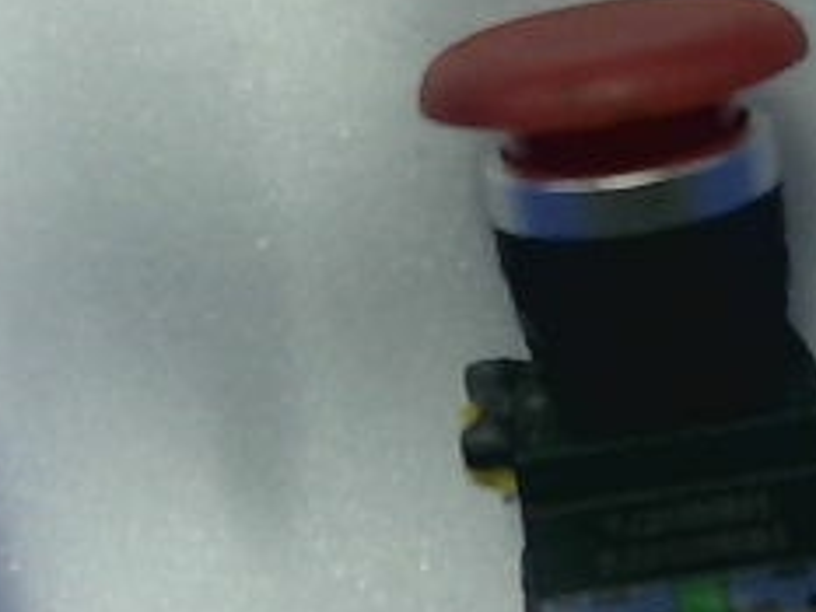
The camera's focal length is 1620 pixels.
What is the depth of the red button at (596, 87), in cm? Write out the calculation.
Physical size ≈ 4.0 cm
Opposite edges: (426, 112), (800, 59)
Apparent size = √((800 − 426)² + (112 − 59)²) = 378 px
Distance from the camera = focal length × physical size / apparent size = 1620 × 4.0 / 378 = 17.1 cm
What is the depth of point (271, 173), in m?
0.193
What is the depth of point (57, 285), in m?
0.194
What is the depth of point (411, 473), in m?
0.199
